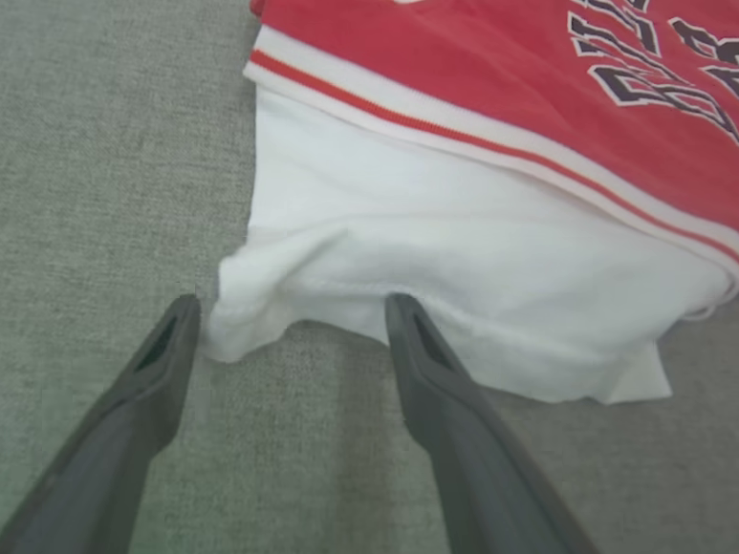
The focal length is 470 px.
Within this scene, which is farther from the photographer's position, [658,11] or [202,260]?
[658,11]

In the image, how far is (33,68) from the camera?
0.13 meters

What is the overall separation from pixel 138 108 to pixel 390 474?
12.8 cm

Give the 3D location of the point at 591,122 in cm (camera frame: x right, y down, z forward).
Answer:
(7.7, -5.4, 17.8)

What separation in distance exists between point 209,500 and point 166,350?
36 mm

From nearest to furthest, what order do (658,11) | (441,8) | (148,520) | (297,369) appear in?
1. (148,520)
2. (297,369)
3. (441,8)
4. (658,11)

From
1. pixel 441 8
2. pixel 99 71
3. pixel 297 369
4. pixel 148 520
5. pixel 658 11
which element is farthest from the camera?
pixel 658 11

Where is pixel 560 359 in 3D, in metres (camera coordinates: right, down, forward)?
(0.048, 0.021, 0.124)

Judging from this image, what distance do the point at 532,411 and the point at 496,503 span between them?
0.221ft

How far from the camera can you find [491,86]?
0.544ft

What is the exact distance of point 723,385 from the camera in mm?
154

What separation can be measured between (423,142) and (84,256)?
10.6 cm

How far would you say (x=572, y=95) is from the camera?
18.0cm

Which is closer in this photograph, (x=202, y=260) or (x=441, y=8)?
(x=202, y=260)

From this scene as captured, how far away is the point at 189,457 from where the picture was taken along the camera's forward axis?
0.10m

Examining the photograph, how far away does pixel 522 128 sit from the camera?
0.16 metres

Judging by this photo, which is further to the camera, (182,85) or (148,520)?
(182,85)

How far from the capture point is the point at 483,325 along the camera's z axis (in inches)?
4.71

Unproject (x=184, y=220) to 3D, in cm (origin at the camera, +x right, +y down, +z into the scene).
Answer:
(-5.0, -1.6, 12.1)

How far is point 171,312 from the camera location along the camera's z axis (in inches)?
3.60

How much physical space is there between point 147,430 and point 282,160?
0.299ft

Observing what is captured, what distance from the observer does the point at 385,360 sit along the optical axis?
121 mm

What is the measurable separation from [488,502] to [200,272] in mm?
84
